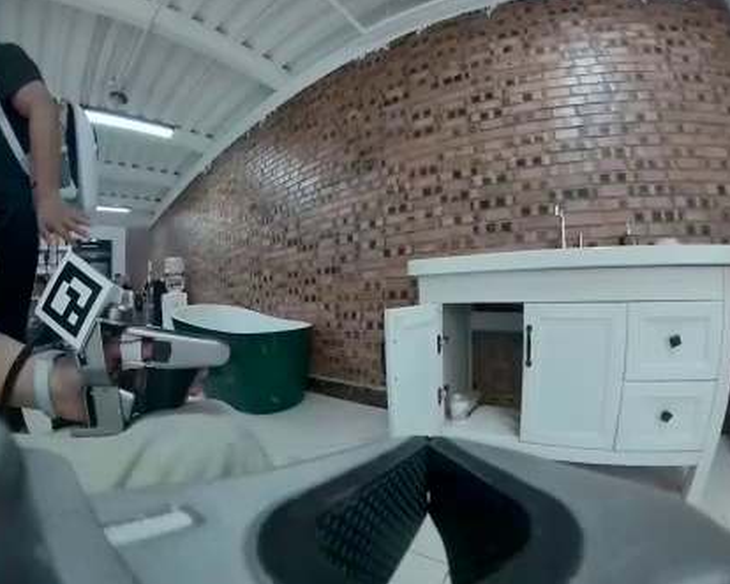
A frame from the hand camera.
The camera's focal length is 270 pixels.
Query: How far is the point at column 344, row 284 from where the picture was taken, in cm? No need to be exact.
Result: Roughly 174 centimetres.
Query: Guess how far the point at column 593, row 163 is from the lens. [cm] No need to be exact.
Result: Roughly 85 centimetres.
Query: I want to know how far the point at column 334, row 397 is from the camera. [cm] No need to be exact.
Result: Roughly 183 centimetres.
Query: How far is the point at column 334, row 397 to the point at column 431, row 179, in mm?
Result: Roughly 1547 millimetres.
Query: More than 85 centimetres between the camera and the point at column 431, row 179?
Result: Yes.
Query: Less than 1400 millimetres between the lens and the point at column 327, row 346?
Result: No.
